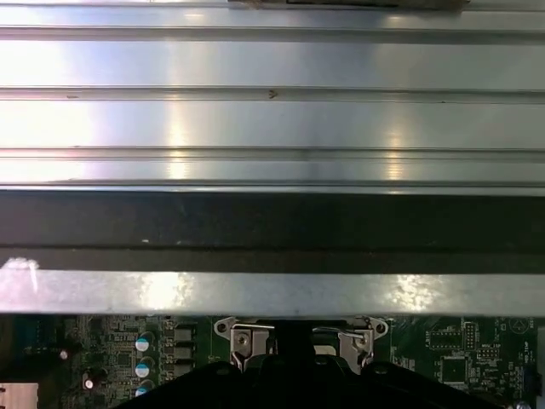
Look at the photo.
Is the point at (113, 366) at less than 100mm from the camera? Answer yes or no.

no

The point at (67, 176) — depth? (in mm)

approximately 227mm

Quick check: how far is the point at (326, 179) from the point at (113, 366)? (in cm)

approximately 17.7cm

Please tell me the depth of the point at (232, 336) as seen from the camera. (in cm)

approximately 19.6cm

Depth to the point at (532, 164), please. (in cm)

approximately 23.4cm

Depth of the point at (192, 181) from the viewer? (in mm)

approximately 231mm

